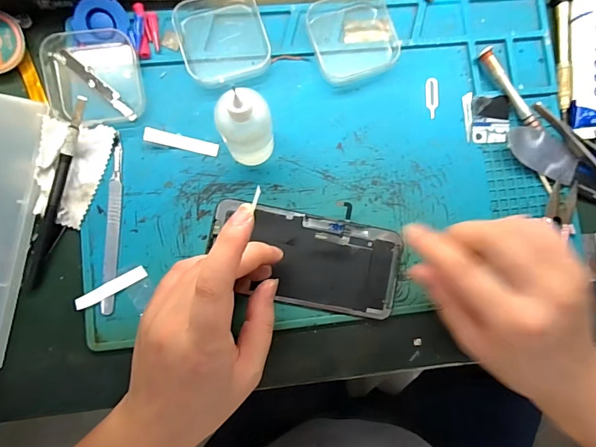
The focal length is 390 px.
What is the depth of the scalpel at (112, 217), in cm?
28.3
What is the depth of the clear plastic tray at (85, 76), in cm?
28.3
